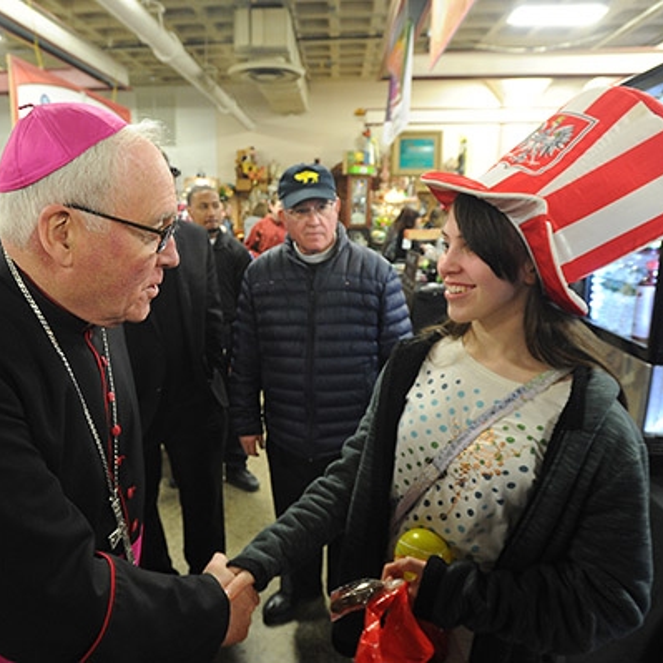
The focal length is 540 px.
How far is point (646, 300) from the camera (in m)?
2.00
